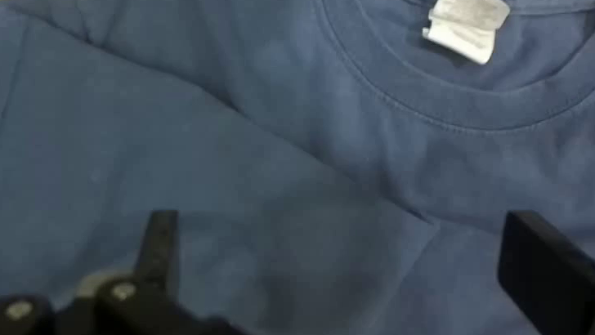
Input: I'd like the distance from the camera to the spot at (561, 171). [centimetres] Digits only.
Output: 32.0
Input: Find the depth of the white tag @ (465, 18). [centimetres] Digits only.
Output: 30.2
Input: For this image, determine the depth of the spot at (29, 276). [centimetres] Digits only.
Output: 31.8
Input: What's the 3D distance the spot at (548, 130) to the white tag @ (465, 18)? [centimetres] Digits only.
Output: 7.0
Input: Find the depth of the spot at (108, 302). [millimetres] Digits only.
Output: 109
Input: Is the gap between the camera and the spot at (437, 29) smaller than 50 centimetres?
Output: yes
